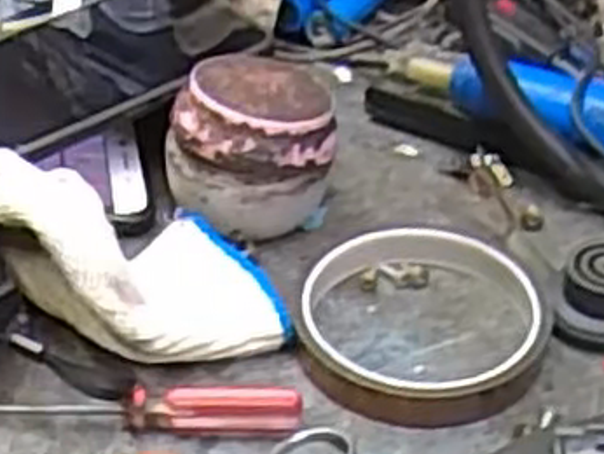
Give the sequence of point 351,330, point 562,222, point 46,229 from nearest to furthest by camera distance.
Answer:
point 46,229, point 351,330, point 562,222

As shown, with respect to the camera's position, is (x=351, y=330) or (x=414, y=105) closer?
(x=351, y=330)

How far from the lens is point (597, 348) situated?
16.77 inches

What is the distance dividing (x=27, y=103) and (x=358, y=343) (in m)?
0.160

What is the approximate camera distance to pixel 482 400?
401mm

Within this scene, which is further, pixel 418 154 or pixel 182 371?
pixel 418 154

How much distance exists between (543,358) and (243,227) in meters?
0.121

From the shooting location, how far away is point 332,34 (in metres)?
0.572

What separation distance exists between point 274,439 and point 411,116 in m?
0.187

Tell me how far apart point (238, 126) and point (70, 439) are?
12.6 centimetres

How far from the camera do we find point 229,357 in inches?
16.56

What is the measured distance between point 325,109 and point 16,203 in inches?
4.76

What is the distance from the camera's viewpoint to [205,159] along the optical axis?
446mm

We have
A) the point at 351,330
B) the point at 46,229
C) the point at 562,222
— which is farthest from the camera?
the point at 562,222

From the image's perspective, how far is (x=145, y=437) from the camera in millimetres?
397

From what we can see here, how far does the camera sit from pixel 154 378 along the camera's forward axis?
0.420 m

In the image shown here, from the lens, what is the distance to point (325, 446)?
0.394 m

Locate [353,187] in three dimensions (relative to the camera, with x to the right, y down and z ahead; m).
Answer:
(0.021, -0.016, 0.509)

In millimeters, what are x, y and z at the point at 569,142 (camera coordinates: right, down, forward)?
(106, -33, 492)

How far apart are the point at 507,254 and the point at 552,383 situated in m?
0.054

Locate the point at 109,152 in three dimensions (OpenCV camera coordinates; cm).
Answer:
(-8.0, -3.1, 50.0)

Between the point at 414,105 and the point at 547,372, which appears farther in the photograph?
the point at 414,105

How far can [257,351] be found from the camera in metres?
0.424
